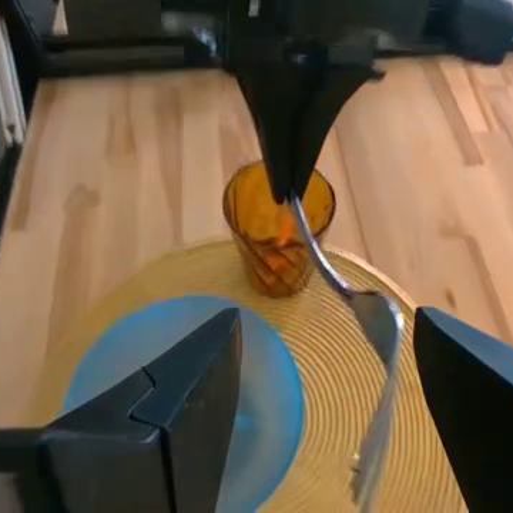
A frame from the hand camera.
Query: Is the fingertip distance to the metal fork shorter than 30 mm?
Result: No.
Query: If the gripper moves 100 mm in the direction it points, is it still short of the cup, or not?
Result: Yes.
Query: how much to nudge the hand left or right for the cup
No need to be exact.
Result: 27 mm to the left.
